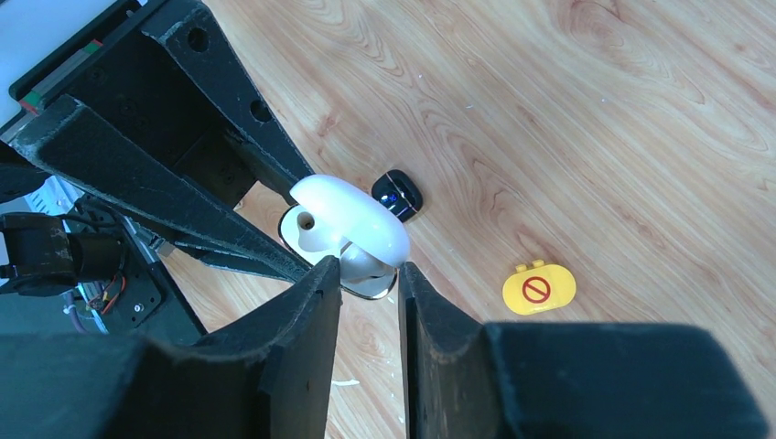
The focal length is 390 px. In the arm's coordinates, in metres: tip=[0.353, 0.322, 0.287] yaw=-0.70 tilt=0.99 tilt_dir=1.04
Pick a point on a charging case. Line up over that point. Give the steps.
Charging case: at (338, 224)
Going straight down, the gripper lands at: (448, 255)
Gap right in the image: about -0.009 m
Gap up in the image: about 0.016 m
Image right, in the arm's axes = (cos(yaw), sin(yaw)) = (cos(-0.70), sin(-0.70)) = (0.765, -0.644)
Image up, in the arm's axes = (-sin(yaw), cos(yaw)) = (0.644, 0.765)
Move = gap right * image right + gap up * image up = -0.009 * (0.765, -0.644) + 0.016 * (0.644, 0.765) = (0.003, 0.018) m
New position = tip + move = (0.353, 0.322) + (0.003, 0.018) = (0.356, 0.340) m
Distance to move = sqrt(0.003^2 + 0.018^2) = 0.018 m
Lined up before moving (within 0.02 m)? 0.018 < 0.02, so yes
